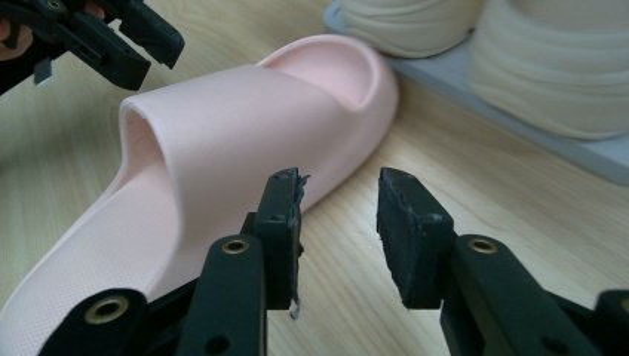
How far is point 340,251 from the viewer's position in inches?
6.51

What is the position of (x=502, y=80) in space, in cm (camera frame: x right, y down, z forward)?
(8.4, -4.3, 14.4)

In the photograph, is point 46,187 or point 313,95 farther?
point 46,187

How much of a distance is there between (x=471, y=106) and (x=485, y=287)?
15.4 centimetres

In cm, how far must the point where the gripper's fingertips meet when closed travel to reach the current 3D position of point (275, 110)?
5.8

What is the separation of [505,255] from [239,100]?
0.121 metres

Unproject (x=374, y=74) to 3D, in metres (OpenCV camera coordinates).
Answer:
(0.032, -0.054, 0.169)

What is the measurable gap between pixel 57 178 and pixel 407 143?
0.277 meters

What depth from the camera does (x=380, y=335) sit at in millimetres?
140

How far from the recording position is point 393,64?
0.709 ft

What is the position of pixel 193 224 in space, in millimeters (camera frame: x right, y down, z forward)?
(-54, 21, 144)

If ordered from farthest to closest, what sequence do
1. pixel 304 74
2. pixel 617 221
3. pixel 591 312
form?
pixel 304 74 > pixel 617 221 > pixel 591 312

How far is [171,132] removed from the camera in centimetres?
13.3

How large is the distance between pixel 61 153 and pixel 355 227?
0.891 feet

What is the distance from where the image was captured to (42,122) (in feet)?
1.044

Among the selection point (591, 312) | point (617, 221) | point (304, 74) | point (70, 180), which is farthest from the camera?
point (70, 180)

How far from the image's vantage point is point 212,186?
0.139m

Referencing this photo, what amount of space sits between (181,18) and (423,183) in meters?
0.323

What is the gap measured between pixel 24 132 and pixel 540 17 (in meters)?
0.423

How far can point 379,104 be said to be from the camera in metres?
0.169

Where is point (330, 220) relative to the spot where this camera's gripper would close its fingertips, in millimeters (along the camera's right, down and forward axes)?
(0, 17, 64)

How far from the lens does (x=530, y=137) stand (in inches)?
6.55

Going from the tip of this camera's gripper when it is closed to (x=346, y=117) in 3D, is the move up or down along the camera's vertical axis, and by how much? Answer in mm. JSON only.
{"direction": "up", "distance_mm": 36}

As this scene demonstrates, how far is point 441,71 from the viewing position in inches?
7.71

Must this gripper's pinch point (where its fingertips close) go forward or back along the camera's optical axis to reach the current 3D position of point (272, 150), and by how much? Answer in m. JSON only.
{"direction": "forward", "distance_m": 0.036}

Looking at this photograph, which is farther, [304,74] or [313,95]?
[304,74]
